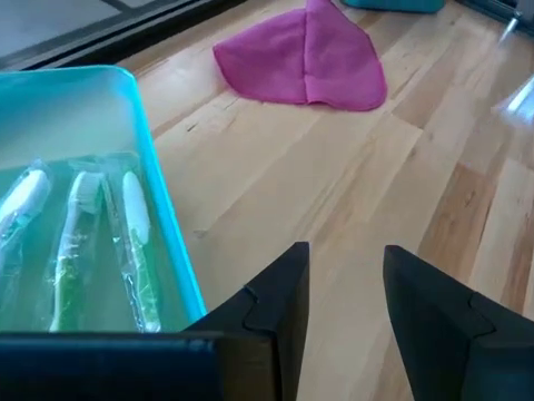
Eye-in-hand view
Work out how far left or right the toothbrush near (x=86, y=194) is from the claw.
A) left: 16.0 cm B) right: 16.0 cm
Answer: A
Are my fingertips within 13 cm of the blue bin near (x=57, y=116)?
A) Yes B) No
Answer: B
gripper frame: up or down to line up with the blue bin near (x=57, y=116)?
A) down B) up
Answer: B
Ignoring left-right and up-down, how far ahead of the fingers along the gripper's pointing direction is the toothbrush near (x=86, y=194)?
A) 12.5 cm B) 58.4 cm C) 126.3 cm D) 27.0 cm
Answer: A
